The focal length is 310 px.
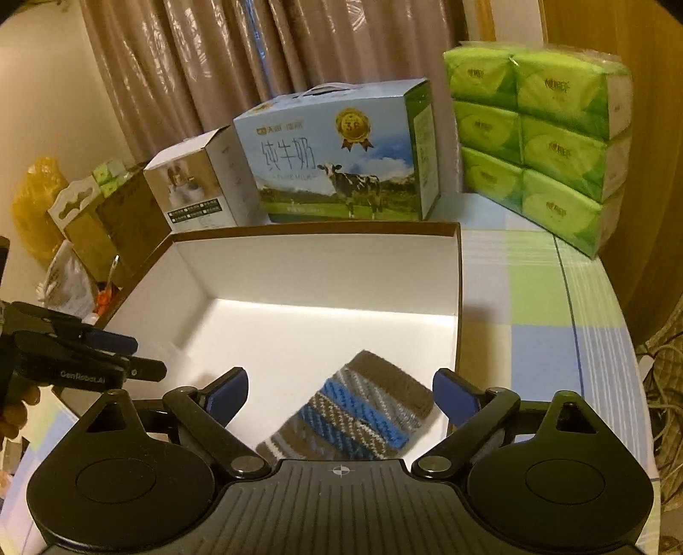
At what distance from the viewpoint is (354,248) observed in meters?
0.30

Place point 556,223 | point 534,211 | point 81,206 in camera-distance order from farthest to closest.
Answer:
point 81,206, point 534,211, point 556,223

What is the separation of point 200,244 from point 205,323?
0.370 feet

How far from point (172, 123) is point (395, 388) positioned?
1722 millimetres

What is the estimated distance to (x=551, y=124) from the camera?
0.28 meters

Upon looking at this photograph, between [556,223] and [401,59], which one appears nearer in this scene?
[556,223]

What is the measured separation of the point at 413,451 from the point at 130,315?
33.1 centimetres

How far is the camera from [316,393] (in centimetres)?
28.0

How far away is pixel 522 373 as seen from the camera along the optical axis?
0.26 meters

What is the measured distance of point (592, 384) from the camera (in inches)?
8.96

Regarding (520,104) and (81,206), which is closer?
(520,104)

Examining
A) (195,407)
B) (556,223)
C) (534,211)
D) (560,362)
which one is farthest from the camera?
(534,211)

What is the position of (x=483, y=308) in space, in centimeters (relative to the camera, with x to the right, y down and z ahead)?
(15.7, 1.4, 32.9)

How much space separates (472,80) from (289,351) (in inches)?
17.25

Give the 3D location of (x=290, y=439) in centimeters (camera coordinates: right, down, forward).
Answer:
(-4.3, 12.3, 25.1)

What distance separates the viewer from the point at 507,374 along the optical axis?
0.27 meters

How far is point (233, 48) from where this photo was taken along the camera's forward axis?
101.9 centimetres

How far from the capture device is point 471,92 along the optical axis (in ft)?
1.20

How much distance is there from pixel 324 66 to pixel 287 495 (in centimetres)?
138.8

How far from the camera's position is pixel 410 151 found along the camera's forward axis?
352mm

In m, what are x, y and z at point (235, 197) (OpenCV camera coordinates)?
(-0.182, -0.169, 0.513)

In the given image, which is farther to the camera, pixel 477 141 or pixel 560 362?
pixel 477 141

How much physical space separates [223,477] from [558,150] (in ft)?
1.44
